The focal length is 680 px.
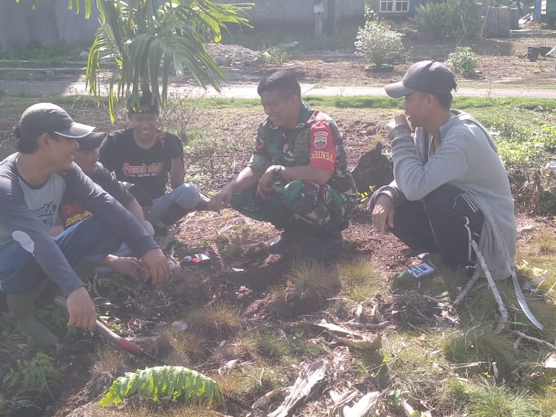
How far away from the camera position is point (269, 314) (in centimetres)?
368

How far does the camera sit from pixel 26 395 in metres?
3.04

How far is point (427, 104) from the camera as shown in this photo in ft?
11.8

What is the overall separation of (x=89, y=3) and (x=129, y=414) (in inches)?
103

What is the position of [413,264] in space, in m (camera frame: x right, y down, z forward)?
(0.83, 0.34, 4.17)

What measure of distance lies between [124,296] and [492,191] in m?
2.13

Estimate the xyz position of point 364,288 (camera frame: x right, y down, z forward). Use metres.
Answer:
(0.49, 0.46, 3.87)

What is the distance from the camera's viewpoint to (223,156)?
256 inches

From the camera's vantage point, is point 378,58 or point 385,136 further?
point 378,58

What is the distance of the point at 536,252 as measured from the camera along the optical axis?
428cm

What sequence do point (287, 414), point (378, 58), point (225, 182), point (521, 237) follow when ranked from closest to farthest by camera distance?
point (287, 414) < point (521, 237) < point (225, 182) < point (378, 58)

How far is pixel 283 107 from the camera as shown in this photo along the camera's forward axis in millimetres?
4135

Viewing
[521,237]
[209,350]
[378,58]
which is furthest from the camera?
[378,58]

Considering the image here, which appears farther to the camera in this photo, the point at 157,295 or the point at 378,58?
the point at 378,58

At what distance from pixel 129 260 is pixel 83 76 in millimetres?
9621

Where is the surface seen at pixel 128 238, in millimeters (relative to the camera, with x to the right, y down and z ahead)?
(-772, 154, 3528)

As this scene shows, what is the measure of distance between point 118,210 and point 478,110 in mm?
5570

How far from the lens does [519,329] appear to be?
3.28m

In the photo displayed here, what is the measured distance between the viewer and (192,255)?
4.53 meters

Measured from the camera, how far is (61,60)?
1457 centimetres

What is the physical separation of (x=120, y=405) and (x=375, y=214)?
70.1 inches

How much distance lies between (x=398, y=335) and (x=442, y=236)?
749 mm
